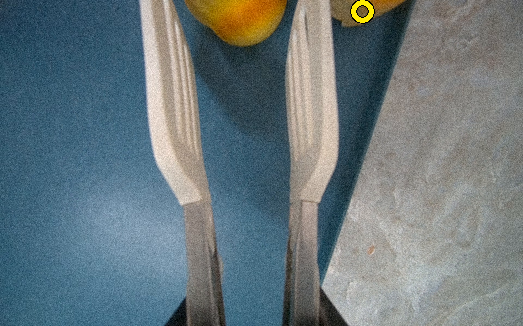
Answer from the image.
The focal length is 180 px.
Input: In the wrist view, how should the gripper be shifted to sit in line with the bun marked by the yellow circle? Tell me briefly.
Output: Approximately 0.062 m right and 0.117 m up.
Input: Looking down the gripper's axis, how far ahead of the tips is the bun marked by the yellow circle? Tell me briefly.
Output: I'd say 0.065 m.
